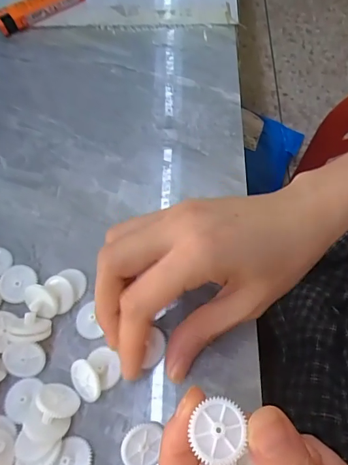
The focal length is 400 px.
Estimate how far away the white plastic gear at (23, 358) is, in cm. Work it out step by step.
Edges: (1, 358), (46, 358)
Actual span: about 2.4 cm
Span in the image = 46 - 1 = 45 px
Depth = focal length * actual span / span in the image = 400 * 2.4 / 45 = 21.3 cm
